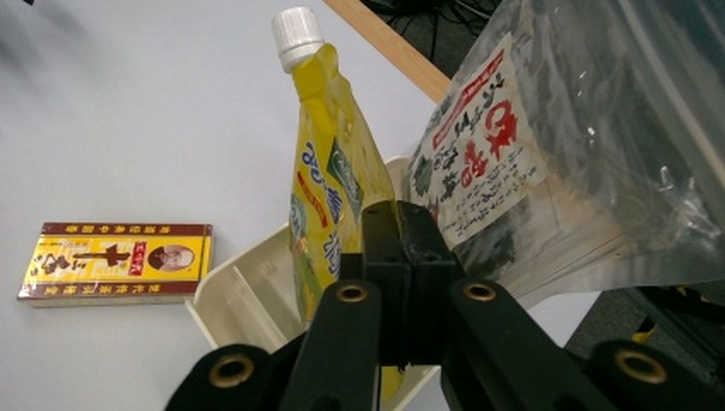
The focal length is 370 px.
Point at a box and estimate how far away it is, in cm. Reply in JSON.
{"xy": [101, 262], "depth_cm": 27.2}
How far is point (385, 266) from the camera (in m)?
0.081
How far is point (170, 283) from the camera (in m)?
0.275
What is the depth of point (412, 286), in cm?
8.1
